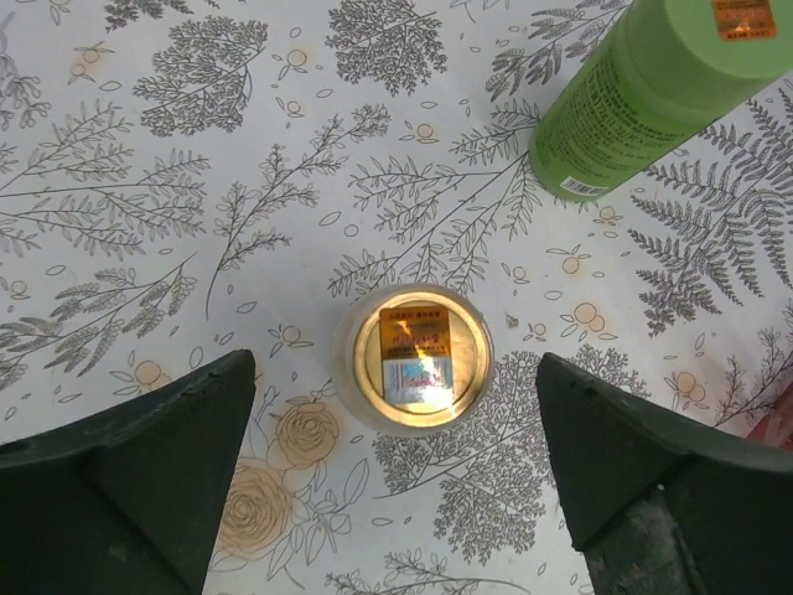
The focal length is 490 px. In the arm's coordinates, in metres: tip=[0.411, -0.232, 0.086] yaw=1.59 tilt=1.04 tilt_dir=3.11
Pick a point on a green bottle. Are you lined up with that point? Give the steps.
Green bottle: pixel (678, 62)
Where the gripper would land, going straight down: (392, 364)
Offset right in the picture ≈ 0.080 m
Offset up in the picture ≈ 0.087 m
Picture right, in the arm's axes = (cos(yaw), sin(yaw)) = (cos(1.59), sin(1.59)) = (-0.019, 1.000)
Picture up, in the arm's axes = (-sin(yaw), cos(yaw)) = (-1.000, -0.019)
Move = offset right * picture right + offset up * picture up = 0.080 * (-0.019, 1.000) + 0.087 * (-1.000, -0.019) = (-0.089, 0.078) m
New position = tip + move = (0.411, -0.232) + (-0.089, 0.078) = (0.322, -0.154) m
Length of the move = sqrt((-0.089)^2 + 0.078^2) = 0.118 m
Lined up (within 0.02 m)? 0.118 >= 0.02, so no
